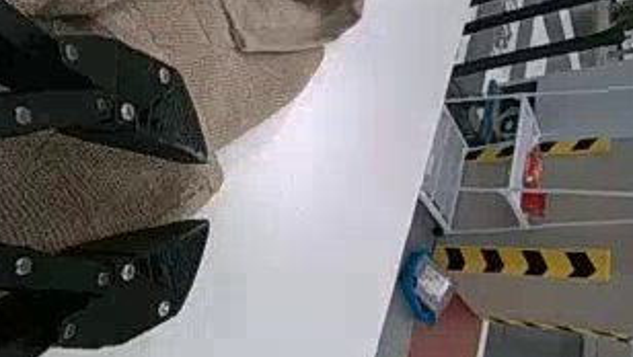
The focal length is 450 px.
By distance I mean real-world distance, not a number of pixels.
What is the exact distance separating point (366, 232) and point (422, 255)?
169.2 centimetres

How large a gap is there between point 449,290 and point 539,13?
139.3 centimetres

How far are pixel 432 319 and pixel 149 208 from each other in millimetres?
1934

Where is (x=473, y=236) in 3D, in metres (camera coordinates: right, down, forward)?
(0.759, 0.283, 2.080)

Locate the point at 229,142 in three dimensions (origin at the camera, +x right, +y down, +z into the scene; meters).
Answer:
(-0.050, -0.021, 0.268)

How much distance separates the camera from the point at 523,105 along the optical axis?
194.8 cm

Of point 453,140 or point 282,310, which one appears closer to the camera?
point 282,310

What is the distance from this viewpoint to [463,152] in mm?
2384

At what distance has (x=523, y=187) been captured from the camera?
5.546 ft

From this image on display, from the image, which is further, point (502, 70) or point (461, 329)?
point (502, 70)

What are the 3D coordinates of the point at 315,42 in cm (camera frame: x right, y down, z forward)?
(0.0, -9.2, 30.6)

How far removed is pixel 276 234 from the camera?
11.82 inches

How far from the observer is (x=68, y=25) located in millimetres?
203

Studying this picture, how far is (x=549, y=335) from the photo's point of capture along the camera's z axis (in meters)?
3.938

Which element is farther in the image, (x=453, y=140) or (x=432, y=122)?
(x=453, y=140)

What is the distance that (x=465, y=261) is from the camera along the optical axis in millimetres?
2083

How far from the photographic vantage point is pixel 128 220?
8.62 inches

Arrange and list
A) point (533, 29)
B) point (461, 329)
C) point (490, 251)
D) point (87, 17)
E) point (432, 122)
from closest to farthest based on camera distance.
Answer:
point (87, 17), point (432, 122), point (490, 251), point (461, 329), point (533, 29)

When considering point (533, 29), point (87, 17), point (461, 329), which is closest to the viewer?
point (87, 17)

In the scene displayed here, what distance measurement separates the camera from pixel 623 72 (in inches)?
84.67

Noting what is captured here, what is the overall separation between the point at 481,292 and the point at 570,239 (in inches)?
23.95

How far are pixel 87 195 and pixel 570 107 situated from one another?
2446 millimetres

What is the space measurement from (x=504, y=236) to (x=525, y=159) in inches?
14.73
